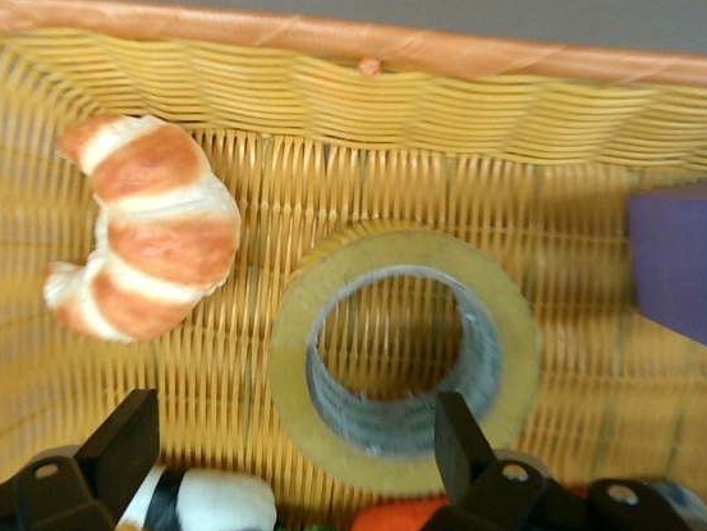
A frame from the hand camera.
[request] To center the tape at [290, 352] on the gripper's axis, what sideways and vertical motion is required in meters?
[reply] That's 0.005m left and 0.012m up.
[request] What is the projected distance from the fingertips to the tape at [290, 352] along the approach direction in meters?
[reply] Looks like 0.038m.
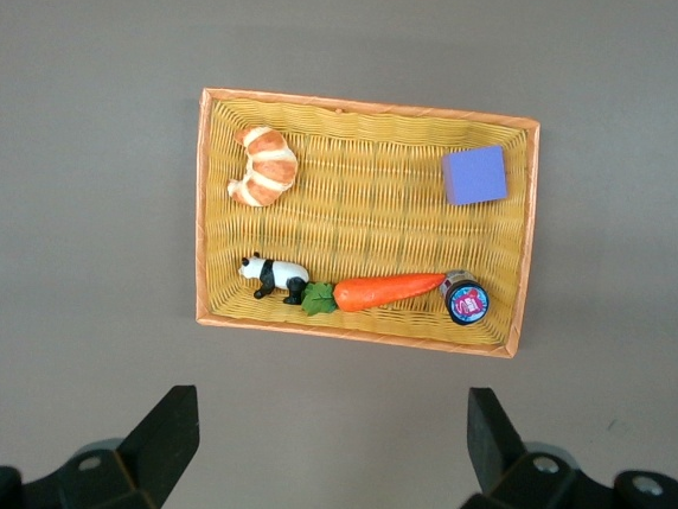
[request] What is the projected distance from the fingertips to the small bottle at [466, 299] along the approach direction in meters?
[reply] Looks like 0.352m.
